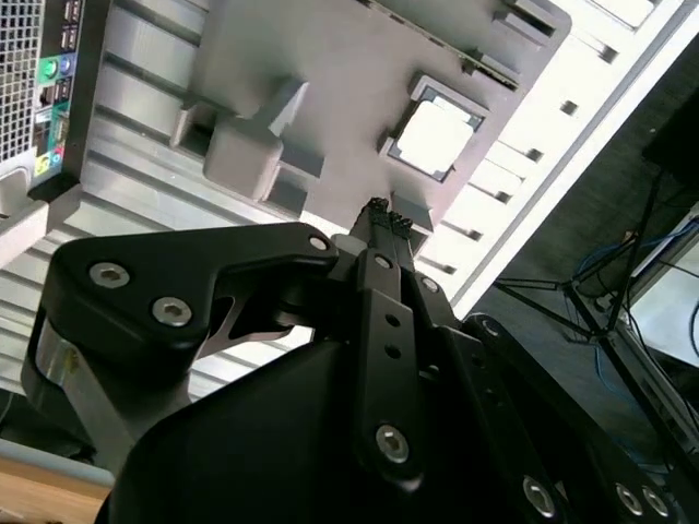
viewer distance to the spot at pixel x=218, y=368 (cm) = 46.4
viewer distance to the spot at pixel x=205, y=63 (cm) = 30.3
viewer distance to the spot at pixel x=668, y=297 (cm) = 123.2
viewer distance to the spot at pixel x=439, y=50 (cm) = 29.1
viewer distance to the spot at pixel x=38, y=360 (cm) = 8.1
viewer distance to the spot at pixel x=292, y=206 (cm) = 32.2
the spot at pixel x=649, y=248 distance from lens (cm) = 107.3
the spot at pixel x=292, y=206 to the spot at pixel x=668, y=297 dist (cm) = 133.5
